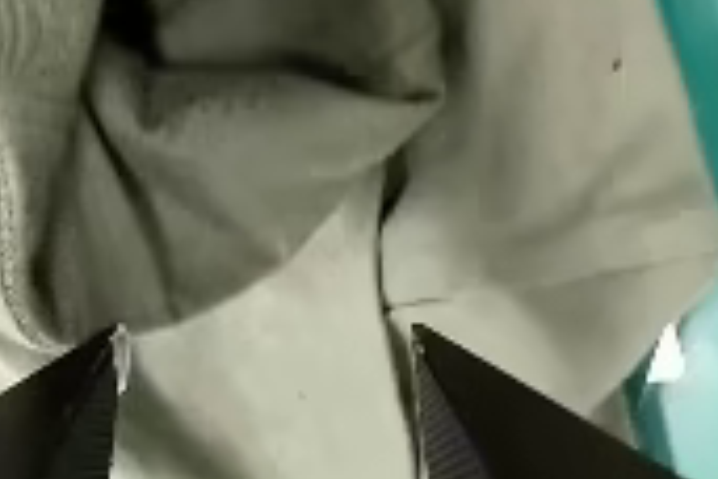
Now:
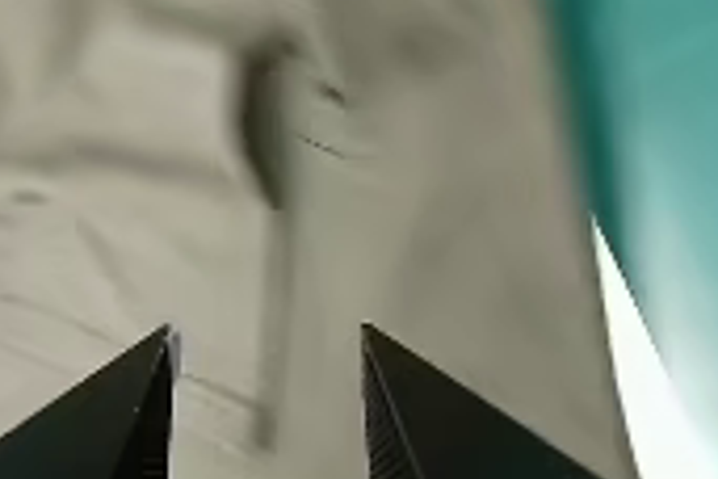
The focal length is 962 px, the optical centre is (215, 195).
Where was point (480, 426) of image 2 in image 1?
on the gripper
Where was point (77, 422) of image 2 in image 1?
on the gripper
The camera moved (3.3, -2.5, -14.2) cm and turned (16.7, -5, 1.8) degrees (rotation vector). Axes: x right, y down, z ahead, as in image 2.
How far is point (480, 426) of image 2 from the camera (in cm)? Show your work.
Match in image 1: it moves with the camera, so can't triangulate
Estimated depth ≈ 14.5 cm
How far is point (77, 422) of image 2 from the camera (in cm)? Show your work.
Match in image 1: it moves with the camera, so can't triangulate
Estimated depth ≈ 14.9 cm
